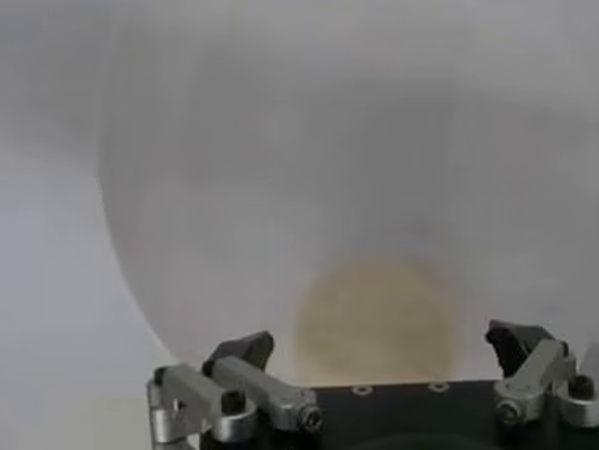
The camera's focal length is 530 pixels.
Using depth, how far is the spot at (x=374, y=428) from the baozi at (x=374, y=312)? It comes to 0.128 meters.
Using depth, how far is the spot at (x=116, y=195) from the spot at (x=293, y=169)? It comes to 0.090 meters.
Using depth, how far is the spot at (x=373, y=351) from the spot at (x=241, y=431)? It comes to 0.135 meters.
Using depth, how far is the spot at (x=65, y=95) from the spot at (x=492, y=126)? It comes to 0.221 meters.
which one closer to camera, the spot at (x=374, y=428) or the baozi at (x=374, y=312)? Pretty sure it's the spot at (x=374, y=428).
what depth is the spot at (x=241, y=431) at The camera is 0.145 meters from the spot at (x=241, y=431).
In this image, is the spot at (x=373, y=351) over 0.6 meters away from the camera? No
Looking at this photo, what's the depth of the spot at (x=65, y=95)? Around 0.279 meters.
